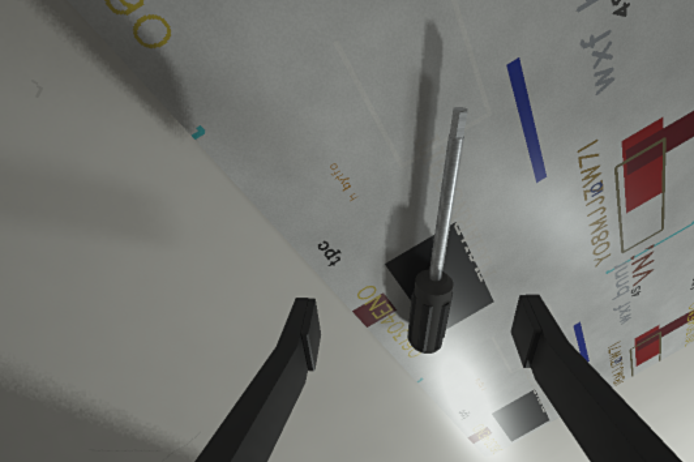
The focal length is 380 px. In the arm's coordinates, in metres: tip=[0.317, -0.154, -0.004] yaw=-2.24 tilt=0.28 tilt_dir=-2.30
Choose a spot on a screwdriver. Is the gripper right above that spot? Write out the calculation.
Screwdriver: at (433, 279)
Going straight down, the gripper lands at: (383, 246)
Offset right in the image ≈ 0.020 m
Offset up in the image ≈ -0.015 m
Image right, in the arm's axes = (cos(yaw), sin(yaw)) = (cos(-2.24), sin(-2.24)) = (-0.620, -0.784)
Image up, in the arm's axes = (-sin(yaw), cos(yaw)) = (0.784, -0.620)
Move = offset right * image right + offset up * image up = 0.020 * (-0.620, -0.784) + (-0.015) * (0.784, -0.620) = (-0.024, -0.006) m
Goal = tip + move = (0.317, -0.154) + (-0.024, -0.006) = (0.293, -0.160) m
Length of the move = sqrt((-0.024)^2 + (-0.006)^2) = 0.025 m
Lined up (within 0.02 m)? 0.025 >= 0.02, so no
